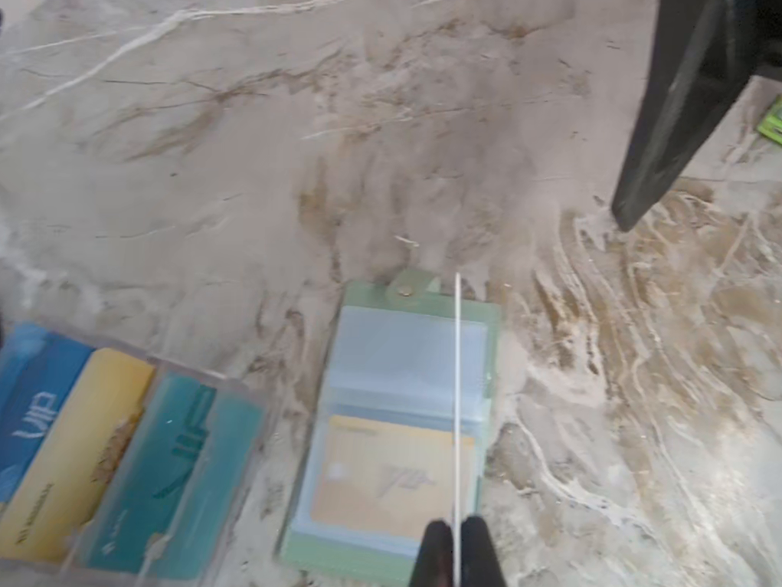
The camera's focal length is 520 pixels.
From the image, the width of the yellow card is estimated at 7.5 centimeters.
From where the picture was taken, the yellow card is about 29.0 centimeters away.
